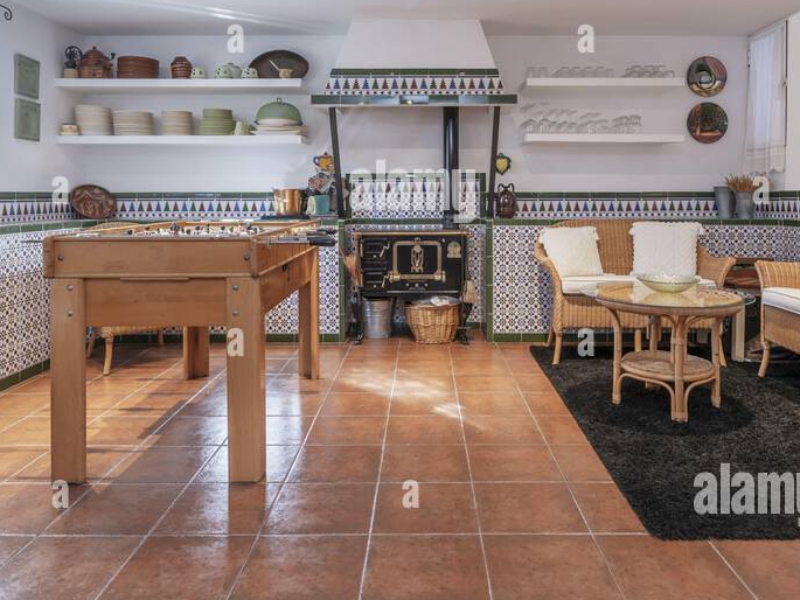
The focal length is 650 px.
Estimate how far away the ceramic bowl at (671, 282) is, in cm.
370.9
